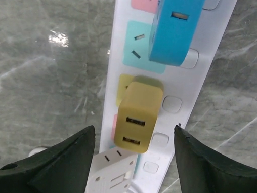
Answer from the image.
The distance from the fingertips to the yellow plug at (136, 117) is 24 mm.
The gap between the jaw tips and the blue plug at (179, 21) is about 89 mm.
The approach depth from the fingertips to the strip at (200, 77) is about 34 mm.
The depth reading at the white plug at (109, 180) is 185 mm.
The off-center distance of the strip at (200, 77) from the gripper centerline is 51 mm right.
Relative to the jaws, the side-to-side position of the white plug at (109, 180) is 24 mm left.
